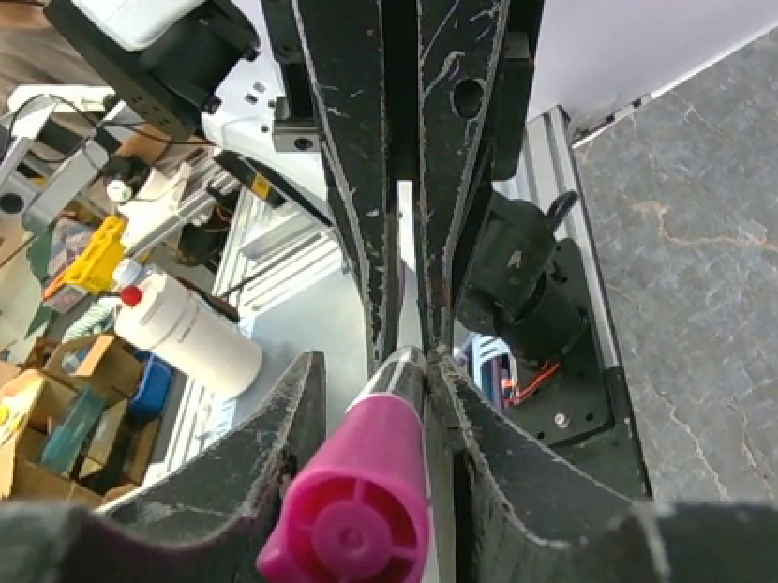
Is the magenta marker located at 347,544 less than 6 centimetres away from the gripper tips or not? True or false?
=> False.
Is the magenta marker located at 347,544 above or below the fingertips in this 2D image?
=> Below.
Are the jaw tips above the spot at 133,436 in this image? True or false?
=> True.
